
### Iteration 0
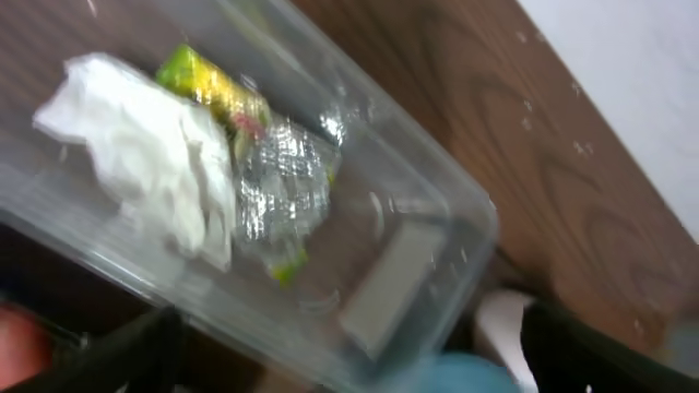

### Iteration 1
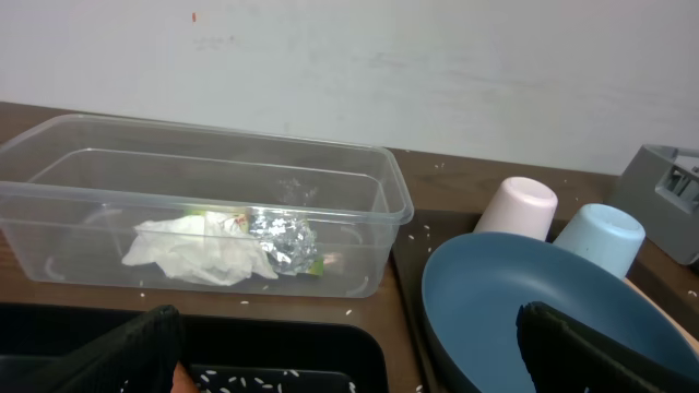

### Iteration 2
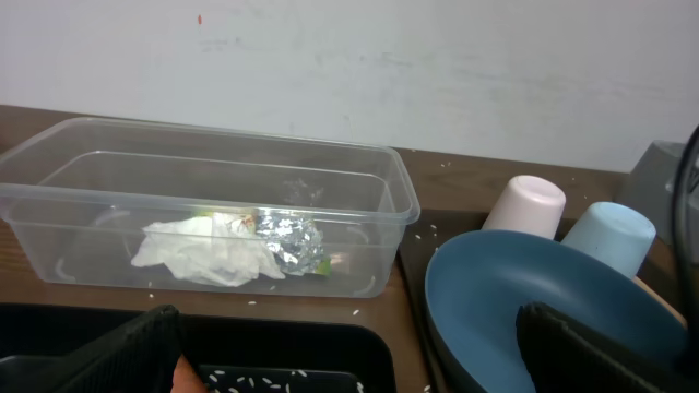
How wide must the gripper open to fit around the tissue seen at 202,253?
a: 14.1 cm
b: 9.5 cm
b
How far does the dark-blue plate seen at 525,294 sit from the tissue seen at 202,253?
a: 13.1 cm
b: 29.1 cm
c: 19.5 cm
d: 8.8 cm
b
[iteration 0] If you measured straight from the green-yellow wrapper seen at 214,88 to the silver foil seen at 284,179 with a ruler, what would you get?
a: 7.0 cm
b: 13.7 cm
a
